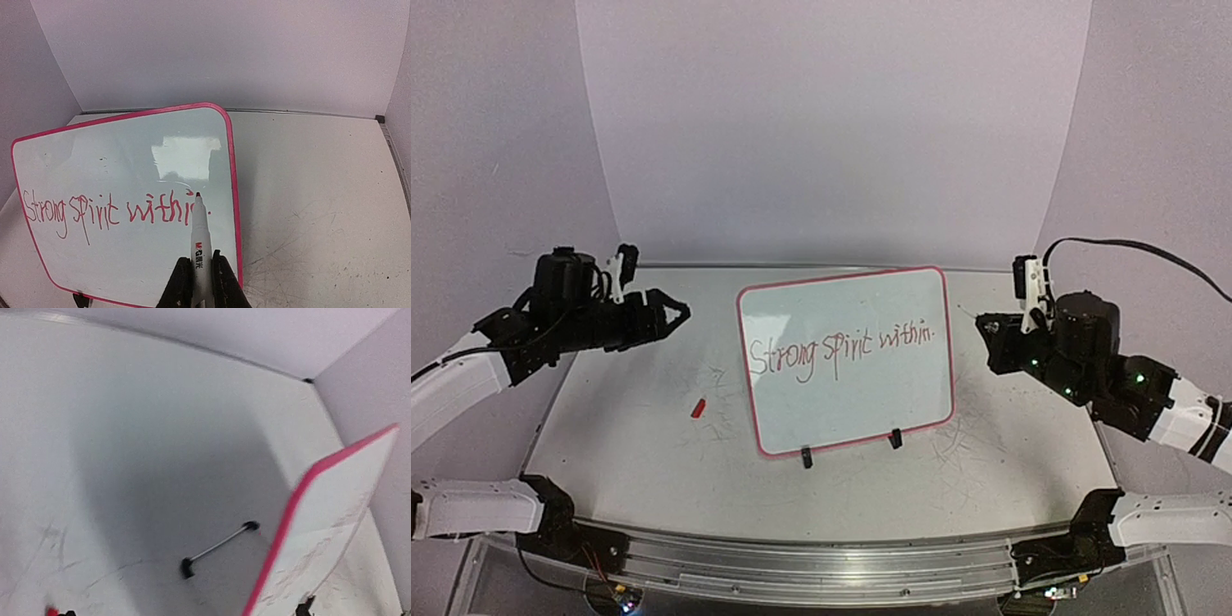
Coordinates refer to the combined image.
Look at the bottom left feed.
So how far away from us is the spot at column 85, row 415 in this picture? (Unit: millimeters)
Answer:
402 mm
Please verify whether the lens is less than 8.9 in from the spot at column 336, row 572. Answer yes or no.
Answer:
no
